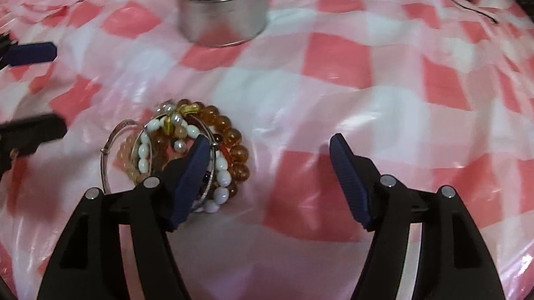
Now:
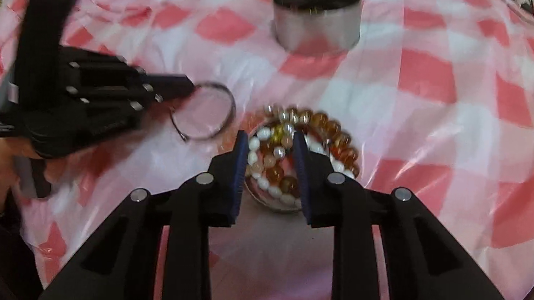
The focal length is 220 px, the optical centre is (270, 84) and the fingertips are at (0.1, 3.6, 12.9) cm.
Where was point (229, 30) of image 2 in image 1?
[135, 24]
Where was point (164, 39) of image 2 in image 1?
[76, 37]
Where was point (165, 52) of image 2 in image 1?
[76, 50]
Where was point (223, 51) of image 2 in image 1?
[126, 46]
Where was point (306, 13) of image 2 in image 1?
[209, 1]
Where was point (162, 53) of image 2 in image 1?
[73, 52]
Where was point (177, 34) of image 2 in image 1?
[87, 31]
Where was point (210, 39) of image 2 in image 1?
[115, 34]
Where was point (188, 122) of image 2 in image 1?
[91, 121]
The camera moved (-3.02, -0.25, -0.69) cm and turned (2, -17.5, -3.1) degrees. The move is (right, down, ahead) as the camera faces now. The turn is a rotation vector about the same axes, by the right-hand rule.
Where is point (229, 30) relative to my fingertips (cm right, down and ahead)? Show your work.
Match in image 1: (135, 24)
Lens distortion: too large to triangulate
Depth by eye ≈ 24.4 cm
Right of the camera ≈ -4.7 cm
Down from the camera ≈ -6.2 cm
Offset = (right, down, depth) - fingertips = (-4.7, -6.2, 24.4) - (0.1, 3.6, 12.9) = (-4.8, -9.8, 11.5) cm
Between the fingers? no
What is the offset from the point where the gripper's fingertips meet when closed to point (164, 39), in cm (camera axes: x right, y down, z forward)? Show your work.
Match in image 1: (76, 37)
Lens distortion: too large to triangulate
Depth by eye ≈ 24.1 cm
Right of the camera ≈ -12.9 cm
Down from the camera ≈ -5.4 cm
Offset = (right, down, depth) - fingertips = (-12.9, -5.4, 24.1) - (0.1, 3.6, 12.9) = (-13.0, -9.0, 11.2) cm
Between the fingers? no
